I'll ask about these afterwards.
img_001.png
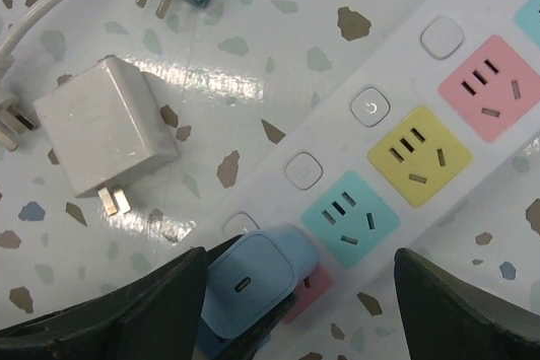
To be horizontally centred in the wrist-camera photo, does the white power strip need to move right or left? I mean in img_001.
Left
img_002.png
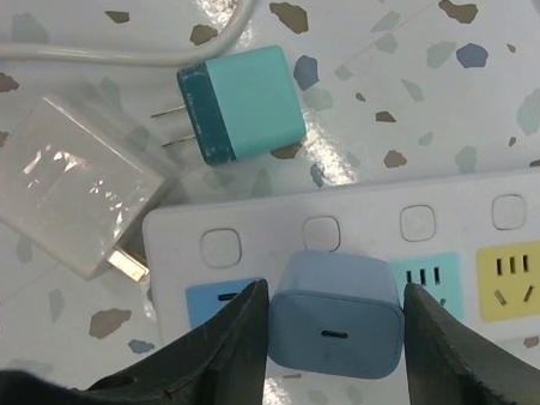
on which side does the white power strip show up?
Right
